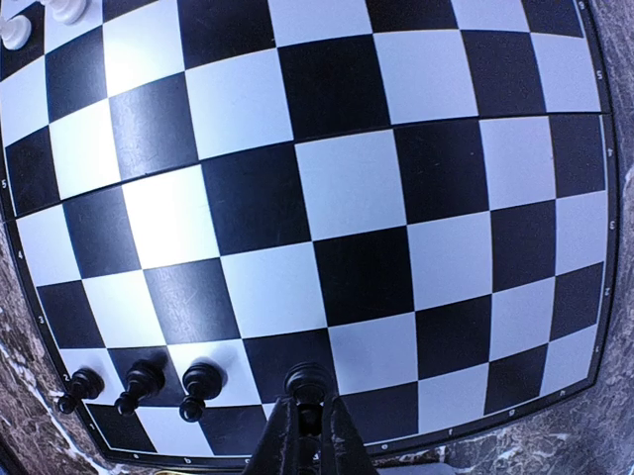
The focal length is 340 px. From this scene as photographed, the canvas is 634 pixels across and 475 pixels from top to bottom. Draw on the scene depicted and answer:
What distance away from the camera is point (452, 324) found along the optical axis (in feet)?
0.381

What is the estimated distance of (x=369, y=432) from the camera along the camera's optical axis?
128mm

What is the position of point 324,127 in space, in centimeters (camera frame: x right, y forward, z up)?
(0.5, 10.3, 3.5)

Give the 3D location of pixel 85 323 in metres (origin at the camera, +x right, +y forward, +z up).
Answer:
(-0.095, 0.120, -0.036)

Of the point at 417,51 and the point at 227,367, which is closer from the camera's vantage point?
the point at 417,51

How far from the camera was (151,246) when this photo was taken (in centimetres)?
11.2

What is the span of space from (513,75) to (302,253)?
0.326 ft

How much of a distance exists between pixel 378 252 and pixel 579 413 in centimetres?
18.8

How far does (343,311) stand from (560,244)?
9.1cm

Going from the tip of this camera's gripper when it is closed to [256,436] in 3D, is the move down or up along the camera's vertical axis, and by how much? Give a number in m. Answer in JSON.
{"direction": "down", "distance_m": 0.034}

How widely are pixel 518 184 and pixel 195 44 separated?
122 millimetres

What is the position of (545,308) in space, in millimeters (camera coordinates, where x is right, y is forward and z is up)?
(98, 115, -29)

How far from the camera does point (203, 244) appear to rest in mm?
111

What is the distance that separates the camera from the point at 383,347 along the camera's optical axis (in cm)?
11.8

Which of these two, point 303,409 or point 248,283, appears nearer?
point 303,409

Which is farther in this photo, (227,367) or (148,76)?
(227,367)

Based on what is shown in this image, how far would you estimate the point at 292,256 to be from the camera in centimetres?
11.1

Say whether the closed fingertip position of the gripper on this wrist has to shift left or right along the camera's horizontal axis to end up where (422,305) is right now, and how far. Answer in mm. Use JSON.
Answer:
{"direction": "right", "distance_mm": 40}

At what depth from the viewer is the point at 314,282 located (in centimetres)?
11.3

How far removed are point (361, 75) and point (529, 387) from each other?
150mm

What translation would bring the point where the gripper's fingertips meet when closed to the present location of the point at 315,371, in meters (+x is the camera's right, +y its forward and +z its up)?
(0.002, 0.005, 0.011)

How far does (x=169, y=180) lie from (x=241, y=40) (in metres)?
0.053

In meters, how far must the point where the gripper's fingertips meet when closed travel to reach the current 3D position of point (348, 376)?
0.031

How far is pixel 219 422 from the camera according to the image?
128mm

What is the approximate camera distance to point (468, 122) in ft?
0.330
